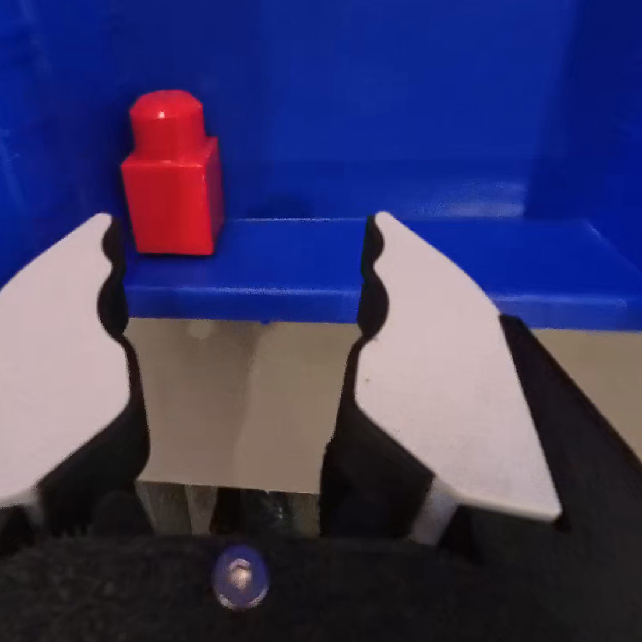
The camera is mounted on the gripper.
> If I'm looking through this camera, how far away is pixel [124, 143]? I need it in inches.
approximately 6.6 inches
> How far would I have to move to get from pixel [414, 521] to pixel [236, 519] in a straight line? I need it in inches.
approximately 20.2 inches
> Is it the case that pixel [493, 496] is closer to the camera than pixel [364, 71]? Reply YES or NO.
YES
> How far does pixel [215, 240] sit from pixel [332, 285]? I need it in inches.
approximately 2.0 inches
